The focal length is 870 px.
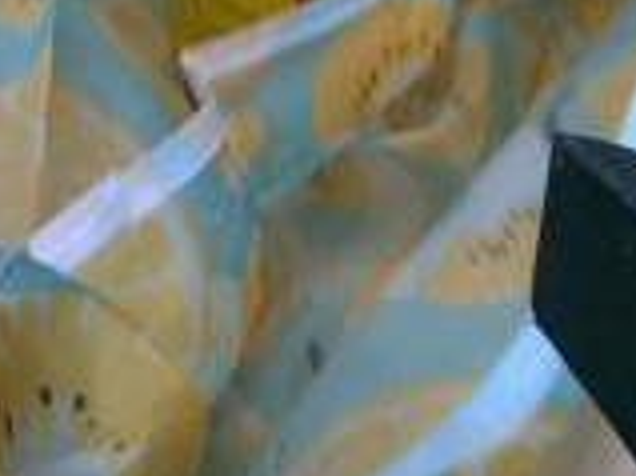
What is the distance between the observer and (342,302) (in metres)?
0.203

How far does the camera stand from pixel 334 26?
0.192 meters

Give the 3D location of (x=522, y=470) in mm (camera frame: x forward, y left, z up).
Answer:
(161, -34, -39)

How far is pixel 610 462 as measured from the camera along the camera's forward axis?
20.9 cm

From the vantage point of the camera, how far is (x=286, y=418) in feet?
0.620

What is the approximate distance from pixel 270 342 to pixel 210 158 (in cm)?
4.6

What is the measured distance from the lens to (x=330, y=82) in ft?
0.640

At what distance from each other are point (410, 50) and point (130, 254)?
3.50 inches

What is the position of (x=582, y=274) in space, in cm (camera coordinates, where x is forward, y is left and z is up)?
(9.8, -2.7, -0.3)

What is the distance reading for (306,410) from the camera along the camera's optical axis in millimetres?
189

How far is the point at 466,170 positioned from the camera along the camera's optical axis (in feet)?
0.709

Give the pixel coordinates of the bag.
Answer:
[122, 402]

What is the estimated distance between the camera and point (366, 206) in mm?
211
